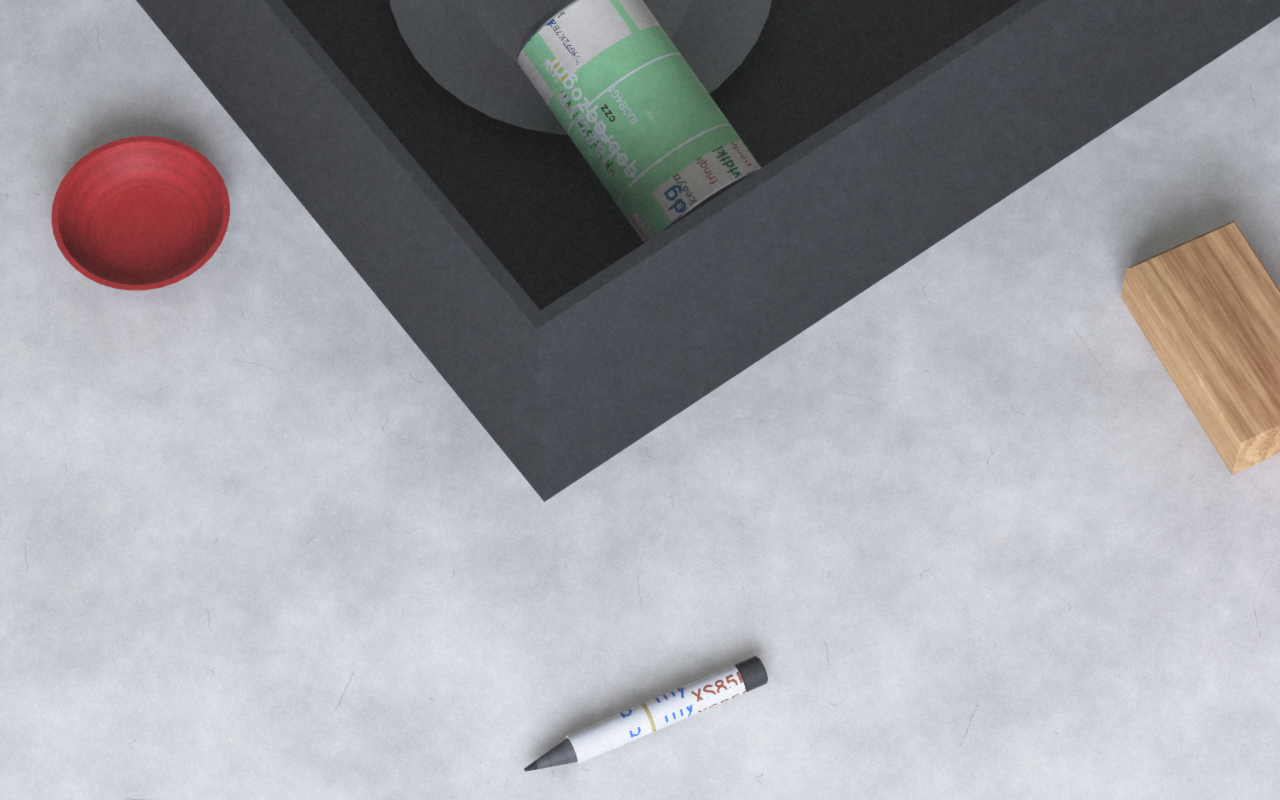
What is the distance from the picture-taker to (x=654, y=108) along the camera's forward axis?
1991 millimetres

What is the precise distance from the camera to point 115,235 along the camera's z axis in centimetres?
205.0

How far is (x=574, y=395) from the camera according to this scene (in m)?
1.92

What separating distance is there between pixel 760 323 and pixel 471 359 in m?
0.14

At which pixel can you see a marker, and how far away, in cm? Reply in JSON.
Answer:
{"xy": [655, 714], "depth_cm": 192.4}

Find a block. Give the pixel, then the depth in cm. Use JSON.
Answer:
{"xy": [1216, 338], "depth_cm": 199.4}

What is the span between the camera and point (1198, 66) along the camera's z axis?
2095 millimetres

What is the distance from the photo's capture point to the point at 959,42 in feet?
6.25

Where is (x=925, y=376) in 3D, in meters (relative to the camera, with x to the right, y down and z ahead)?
(0.136, -0.011, 2.019)

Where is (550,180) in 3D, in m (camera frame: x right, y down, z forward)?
(-0.044, -0.107, 2.066)

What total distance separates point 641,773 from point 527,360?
0.654ft

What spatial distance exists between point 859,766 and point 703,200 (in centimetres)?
27.4

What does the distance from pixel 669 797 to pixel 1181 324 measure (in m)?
0.33

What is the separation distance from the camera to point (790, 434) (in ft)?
6.58

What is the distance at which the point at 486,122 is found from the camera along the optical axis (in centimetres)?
208.1

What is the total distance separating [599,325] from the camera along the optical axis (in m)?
1.88
